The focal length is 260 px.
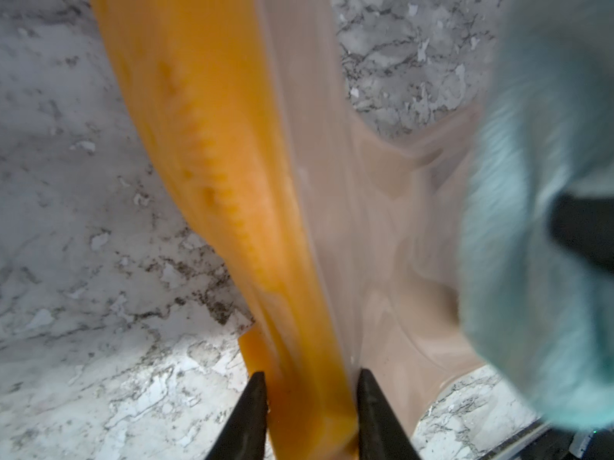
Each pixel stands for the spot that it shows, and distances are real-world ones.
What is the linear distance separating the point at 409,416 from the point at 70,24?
0.26 metres

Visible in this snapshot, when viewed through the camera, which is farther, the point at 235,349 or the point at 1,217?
the point at 235,349

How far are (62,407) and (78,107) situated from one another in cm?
10.9

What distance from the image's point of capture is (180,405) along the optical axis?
0.393 ft

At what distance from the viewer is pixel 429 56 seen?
0.486 ft

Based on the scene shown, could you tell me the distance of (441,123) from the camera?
6.20 inches

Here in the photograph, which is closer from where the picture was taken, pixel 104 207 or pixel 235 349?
pixel 104 207

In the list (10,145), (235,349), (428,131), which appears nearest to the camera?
(10,145)

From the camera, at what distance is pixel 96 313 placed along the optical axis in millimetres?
101

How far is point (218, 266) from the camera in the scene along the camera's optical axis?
117mm

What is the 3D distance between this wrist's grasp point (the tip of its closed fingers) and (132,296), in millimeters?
77

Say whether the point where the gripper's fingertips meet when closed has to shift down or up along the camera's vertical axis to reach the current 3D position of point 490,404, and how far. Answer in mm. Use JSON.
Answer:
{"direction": "down", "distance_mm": 95}

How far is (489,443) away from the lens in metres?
0.24

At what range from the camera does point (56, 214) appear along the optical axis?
0.303ft

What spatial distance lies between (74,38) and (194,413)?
0.494 feet

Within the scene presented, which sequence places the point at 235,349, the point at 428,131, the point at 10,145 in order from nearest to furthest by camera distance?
the point at 10,145 → the point at 235,349 → the point at 428,131

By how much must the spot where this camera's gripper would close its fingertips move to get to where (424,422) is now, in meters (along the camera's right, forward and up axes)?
(0.090, 0.101, -0.085)

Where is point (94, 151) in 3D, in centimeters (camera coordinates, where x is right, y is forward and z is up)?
(-7.8, 9.4, 2.7)

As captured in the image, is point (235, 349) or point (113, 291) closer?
point (113, 291)

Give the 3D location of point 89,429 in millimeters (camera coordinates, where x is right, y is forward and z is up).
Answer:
(-92, 106, -78)

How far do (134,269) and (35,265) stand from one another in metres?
0.03

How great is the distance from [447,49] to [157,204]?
6.86 inches

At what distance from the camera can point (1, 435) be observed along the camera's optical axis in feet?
0.31

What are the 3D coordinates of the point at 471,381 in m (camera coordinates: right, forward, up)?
(0.136, 0.213, -0.118)

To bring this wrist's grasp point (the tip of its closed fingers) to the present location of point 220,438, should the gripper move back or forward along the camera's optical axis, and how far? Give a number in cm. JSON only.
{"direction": "back", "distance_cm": 2.6}

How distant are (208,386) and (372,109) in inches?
6.10

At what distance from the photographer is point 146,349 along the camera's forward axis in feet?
0.36
